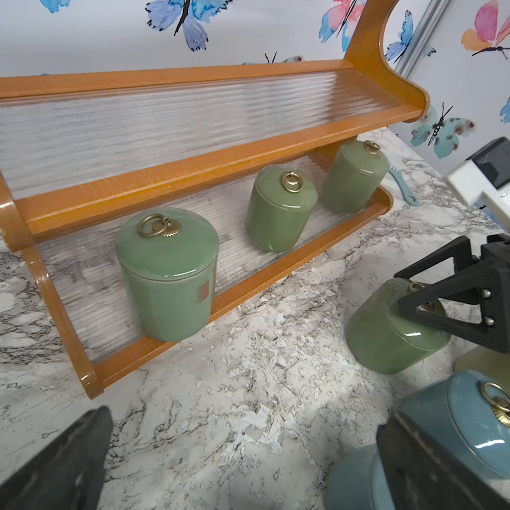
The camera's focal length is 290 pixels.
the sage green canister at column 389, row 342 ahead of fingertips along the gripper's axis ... 14.7 centimetres
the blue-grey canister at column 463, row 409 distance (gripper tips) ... 23.0 centimetres
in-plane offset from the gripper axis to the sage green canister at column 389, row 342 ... Right by 14.0 centimetres, down by 10.1 centimetres
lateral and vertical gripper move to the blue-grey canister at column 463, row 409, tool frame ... Right by 17.7 centimetres, down by 11.6 centimetres
